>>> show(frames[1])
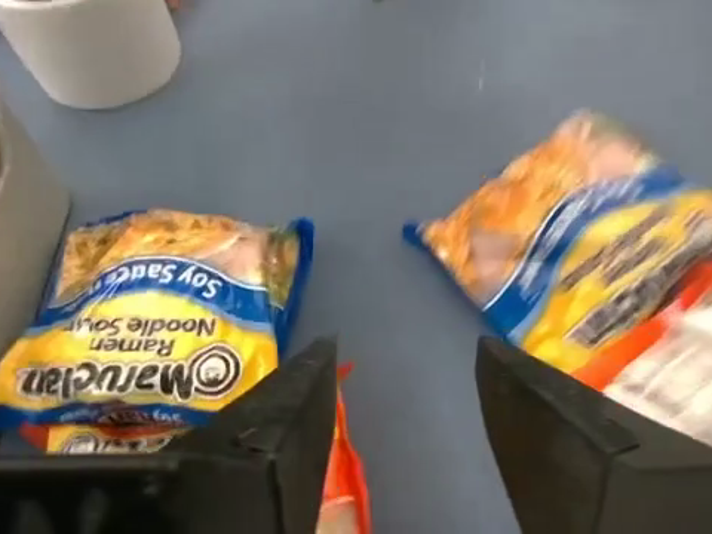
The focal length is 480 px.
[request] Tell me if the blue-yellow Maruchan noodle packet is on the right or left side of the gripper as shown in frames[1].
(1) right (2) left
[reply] (2) left
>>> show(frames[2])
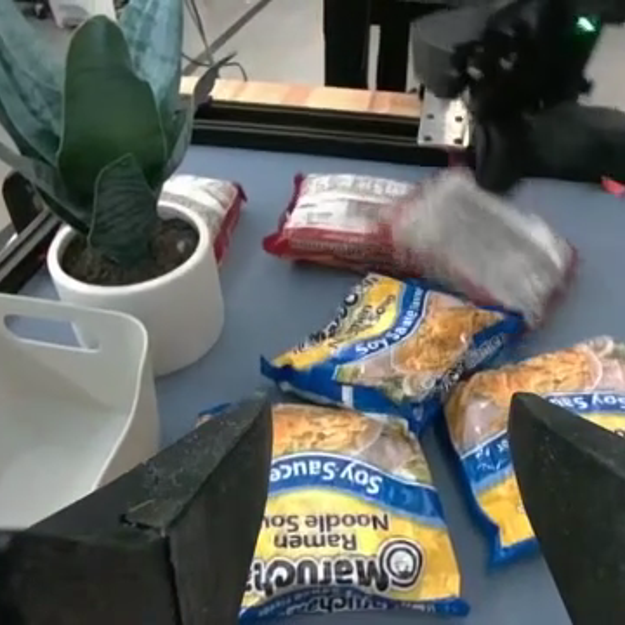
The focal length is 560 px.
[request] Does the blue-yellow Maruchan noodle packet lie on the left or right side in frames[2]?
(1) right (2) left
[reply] (1) right
